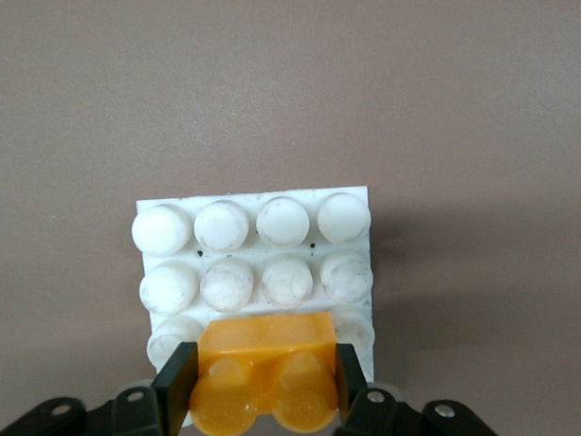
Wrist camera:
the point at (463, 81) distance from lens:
8 inches
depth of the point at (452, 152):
8 inches
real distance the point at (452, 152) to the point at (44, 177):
9 inches
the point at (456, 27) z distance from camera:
8 inches
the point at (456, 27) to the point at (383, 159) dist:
3 inches
